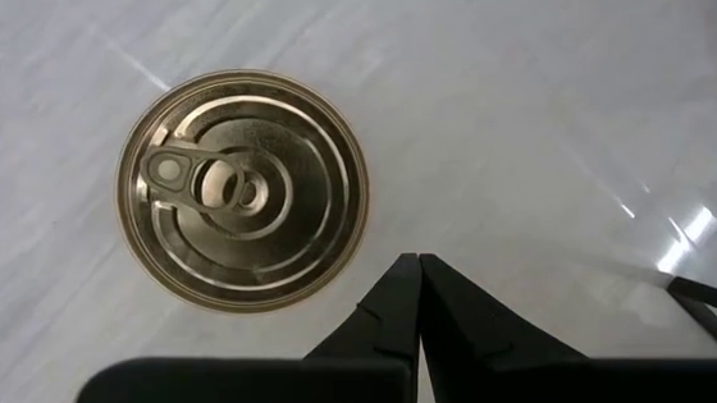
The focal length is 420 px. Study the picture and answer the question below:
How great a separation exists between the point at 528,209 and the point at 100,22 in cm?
21.6

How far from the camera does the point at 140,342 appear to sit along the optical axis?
187 millimetres

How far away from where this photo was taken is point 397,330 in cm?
6.6

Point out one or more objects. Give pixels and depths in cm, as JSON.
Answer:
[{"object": "gold can", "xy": [242, 191], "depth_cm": 14.9}]

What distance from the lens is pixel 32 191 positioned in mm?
171

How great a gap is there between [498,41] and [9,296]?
0.810ft

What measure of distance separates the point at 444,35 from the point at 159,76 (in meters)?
0.13

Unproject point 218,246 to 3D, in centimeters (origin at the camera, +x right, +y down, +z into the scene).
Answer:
(-4.9, 1.6, 14.8)

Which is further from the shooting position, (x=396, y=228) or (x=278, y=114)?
(x=396, y=228)

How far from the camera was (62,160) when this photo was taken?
17.2 cm

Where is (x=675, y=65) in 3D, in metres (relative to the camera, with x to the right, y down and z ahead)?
(0.186, -0.080, 0.233)

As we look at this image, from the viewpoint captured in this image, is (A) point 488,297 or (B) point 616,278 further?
(B) point 616,278

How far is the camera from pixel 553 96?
218 millimetres

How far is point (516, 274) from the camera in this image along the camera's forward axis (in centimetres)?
22.6

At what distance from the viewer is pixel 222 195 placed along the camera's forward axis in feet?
0.48

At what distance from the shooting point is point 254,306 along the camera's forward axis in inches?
5.94

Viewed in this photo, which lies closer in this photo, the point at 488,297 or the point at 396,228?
the point at 488,297
